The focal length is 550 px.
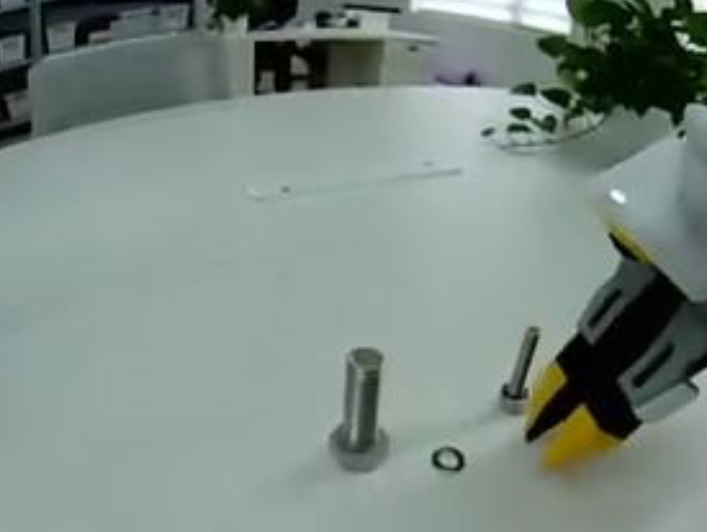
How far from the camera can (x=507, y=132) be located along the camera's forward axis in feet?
3.228

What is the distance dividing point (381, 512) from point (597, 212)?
0.182 metres

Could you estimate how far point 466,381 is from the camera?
1.155ft

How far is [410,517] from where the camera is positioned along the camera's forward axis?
255mm

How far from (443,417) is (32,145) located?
3.139 ft

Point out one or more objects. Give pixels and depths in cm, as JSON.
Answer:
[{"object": "large upright bolt", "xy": [358, 407], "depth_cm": 26.8}, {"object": "small washer", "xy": [451, 456], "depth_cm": 29.4}, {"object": "small upright bolt", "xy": [523, 368], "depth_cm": 31.7}]

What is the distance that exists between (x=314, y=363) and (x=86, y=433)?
158mm

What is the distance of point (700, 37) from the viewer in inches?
30.79

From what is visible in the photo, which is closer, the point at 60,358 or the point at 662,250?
the point at 662,250

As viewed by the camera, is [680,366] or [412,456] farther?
[412,456]

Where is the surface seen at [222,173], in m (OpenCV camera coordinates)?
(-0.169, -0.126, 0.696)

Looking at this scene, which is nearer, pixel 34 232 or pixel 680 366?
pixel 680 366

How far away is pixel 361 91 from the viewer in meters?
1.238

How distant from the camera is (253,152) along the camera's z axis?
77.6 centimetres

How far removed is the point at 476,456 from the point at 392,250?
0.843 feet

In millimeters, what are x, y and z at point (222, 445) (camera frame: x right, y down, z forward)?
(-76, 100, 294)

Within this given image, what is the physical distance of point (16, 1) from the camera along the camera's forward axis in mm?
3103

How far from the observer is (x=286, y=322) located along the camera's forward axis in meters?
0.403
